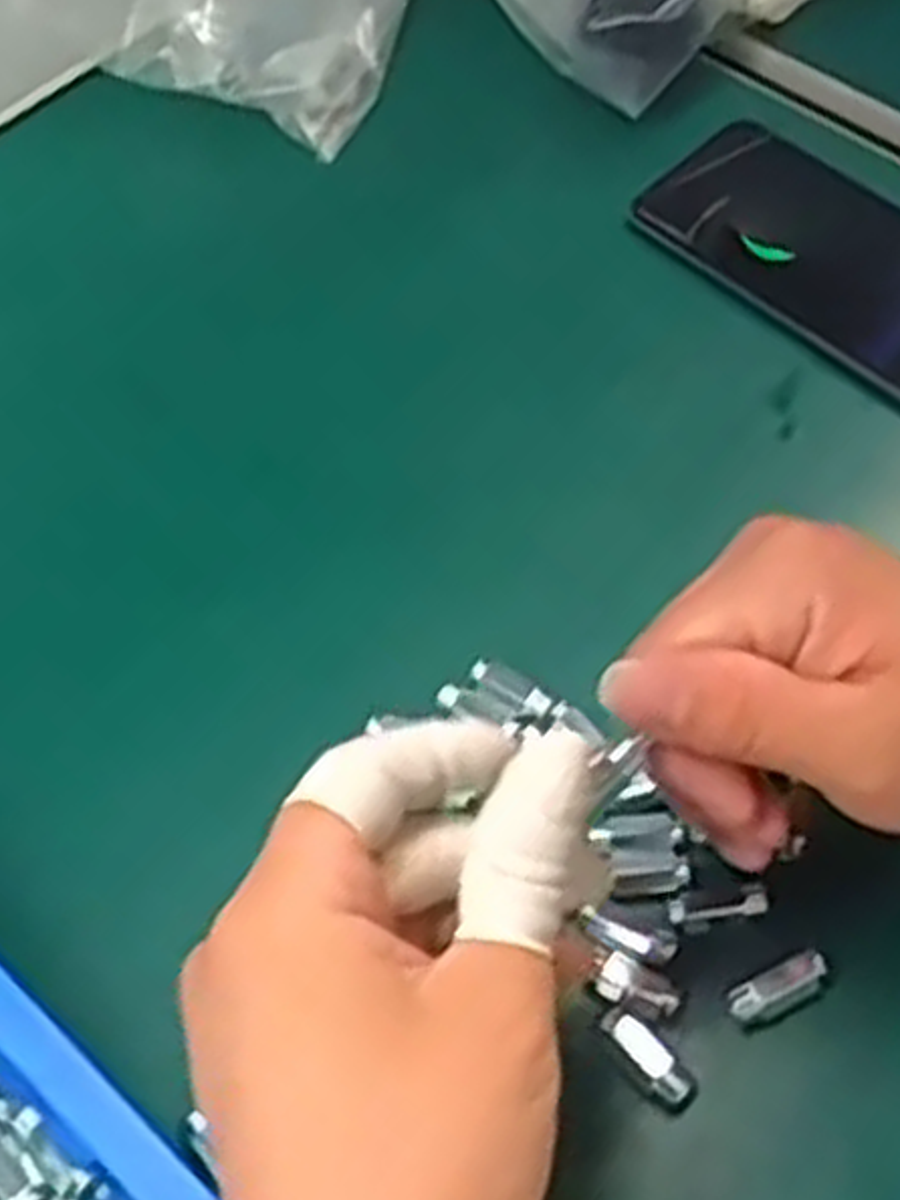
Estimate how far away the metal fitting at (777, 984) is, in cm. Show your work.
Edge pixels: (731, 1016), (828, 964)
True size ≈ 3.0 cm
Size in the image = √((828 - 731)² + (1016 - 964)²) = 110 px
Focal length ≈ 1490 px
Distance = focal length × true size / size in the image = 1490 × 3.0 / 110 = 40.6 cm
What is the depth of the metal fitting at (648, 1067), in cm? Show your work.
Edge pixels: (607, 1010), (686, 1109)
True size ≈ 3.3 cm
Size in the image = √((686 - 607)² + (1109 - 1010)²) = 127 px
Distance = focal length × true size / size in the image = 1490 × 3.3 / 127 = 38.7 cm
